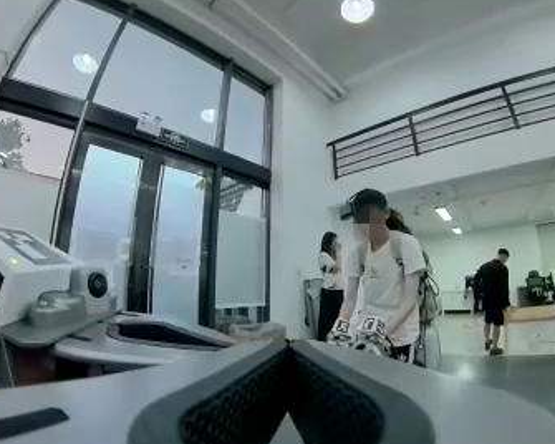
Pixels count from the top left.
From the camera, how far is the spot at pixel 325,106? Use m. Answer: 4.99 m
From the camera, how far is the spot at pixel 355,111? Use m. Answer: 4.51 m
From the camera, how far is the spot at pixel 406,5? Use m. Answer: 3.29 m
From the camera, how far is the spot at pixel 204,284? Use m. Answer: 2.89 m
